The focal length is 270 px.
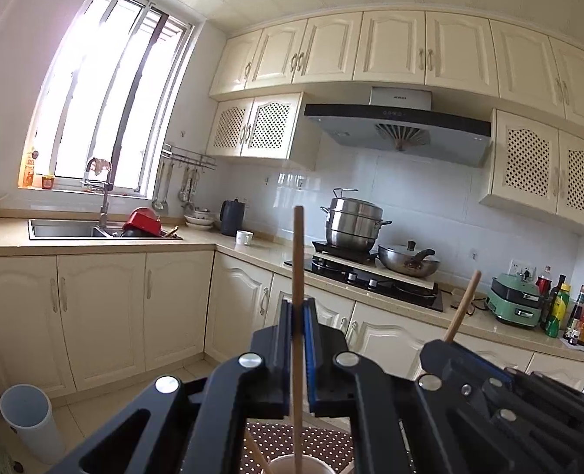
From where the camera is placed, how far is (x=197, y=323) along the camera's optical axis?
4.719ft

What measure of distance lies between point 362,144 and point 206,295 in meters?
1.299

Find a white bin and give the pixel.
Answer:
(31,422)

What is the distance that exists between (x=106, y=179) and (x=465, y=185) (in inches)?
80.11

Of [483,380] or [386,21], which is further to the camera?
[386,21]

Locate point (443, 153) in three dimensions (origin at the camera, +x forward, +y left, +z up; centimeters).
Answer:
(125.0, -82.8, 46.4)

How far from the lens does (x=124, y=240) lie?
3.392ft

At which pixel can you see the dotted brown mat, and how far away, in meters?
(322, 440), 0.353 meters

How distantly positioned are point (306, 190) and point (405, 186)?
678 mm

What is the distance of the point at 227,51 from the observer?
169.3cm

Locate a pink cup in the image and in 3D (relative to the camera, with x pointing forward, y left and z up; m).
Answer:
(283, 468), at (0.202, 0.010, -0.241)

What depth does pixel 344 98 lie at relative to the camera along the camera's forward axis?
4.647 ft

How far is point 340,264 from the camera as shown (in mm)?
1282

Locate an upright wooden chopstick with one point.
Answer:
(297, 253)

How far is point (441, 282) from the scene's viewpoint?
136.9 cm

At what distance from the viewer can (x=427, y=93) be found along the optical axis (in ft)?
3.451

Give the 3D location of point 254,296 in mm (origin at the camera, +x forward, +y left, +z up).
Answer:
(1310, 188, -295)

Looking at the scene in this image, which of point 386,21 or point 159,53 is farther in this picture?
point 159,53

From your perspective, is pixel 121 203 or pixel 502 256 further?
pixel 121 203

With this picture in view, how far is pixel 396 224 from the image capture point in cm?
152.1

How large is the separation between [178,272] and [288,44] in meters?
1.529
